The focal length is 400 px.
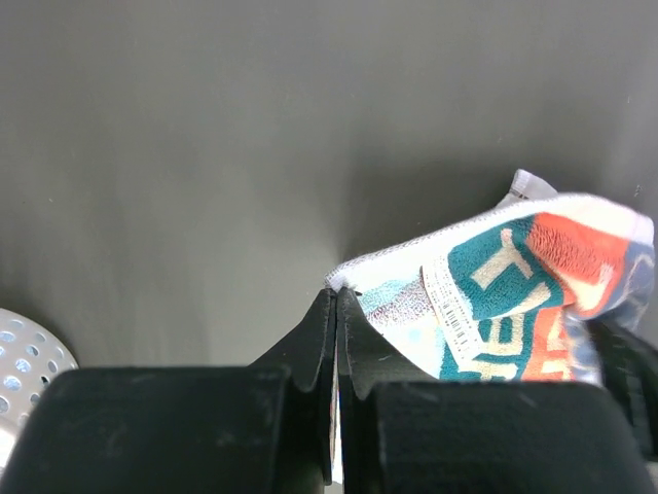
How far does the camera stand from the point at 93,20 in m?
0.159

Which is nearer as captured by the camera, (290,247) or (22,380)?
(22,380)

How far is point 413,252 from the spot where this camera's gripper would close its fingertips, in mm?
49

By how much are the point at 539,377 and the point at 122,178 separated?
0.245 m

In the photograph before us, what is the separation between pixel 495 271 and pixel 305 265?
10.0 centimetres

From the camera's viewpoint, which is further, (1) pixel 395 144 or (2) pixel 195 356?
(2) pixel 195 356

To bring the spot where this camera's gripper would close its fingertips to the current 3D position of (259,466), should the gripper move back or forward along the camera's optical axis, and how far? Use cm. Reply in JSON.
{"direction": "back", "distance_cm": 11.8}

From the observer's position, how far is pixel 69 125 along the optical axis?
6.74 inches

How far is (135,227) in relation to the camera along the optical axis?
0.194 metres

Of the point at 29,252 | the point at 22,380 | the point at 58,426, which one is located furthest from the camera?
the point at 29,252

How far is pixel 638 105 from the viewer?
0.223 metres

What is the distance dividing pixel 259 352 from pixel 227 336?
22 mm

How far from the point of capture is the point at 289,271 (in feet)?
0.720

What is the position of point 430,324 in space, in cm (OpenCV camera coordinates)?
(5.0, 4.0, 21.0)

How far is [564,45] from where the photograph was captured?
20.1cm

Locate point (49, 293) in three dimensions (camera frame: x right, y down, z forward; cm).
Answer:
(-14.2, 2.3, 19.8)

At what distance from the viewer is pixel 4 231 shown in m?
0.182

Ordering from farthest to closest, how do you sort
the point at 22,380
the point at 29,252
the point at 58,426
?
the point at 29,252, the point at 22,380, the point at 58,426

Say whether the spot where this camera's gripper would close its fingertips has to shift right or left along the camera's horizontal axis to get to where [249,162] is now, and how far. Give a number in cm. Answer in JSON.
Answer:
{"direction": "left", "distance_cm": 4.2}

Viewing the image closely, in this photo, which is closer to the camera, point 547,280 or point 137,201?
point 137,201

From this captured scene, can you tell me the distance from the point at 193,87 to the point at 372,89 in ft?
0.268

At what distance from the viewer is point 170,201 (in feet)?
0.631

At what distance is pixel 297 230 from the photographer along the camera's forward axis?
0.693ft

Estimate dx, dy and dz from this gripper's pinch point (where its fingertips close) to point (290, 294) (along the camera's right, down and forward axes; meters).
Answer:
(-0.025, 0.007, 0.076)

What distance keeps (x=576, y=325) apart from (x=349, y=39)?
195mm

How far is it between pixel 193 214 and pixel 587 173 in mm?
223

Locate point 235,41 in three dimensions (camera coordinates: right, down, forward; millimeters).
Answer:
(-42, -89, 172)
